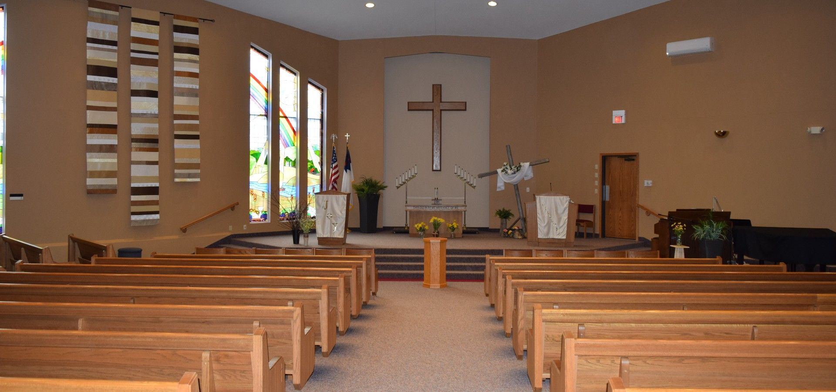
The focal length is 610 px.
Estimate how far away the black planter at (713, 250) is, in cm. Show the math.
Edges: (699, 248), (724, 248)
Actual size ≈ 29.7 cm
Apparent size = 724 - 699 = 25 px
Depth = focal length * actual size / apparent size = 610 * 29.7 / 25 = 724.7 cm
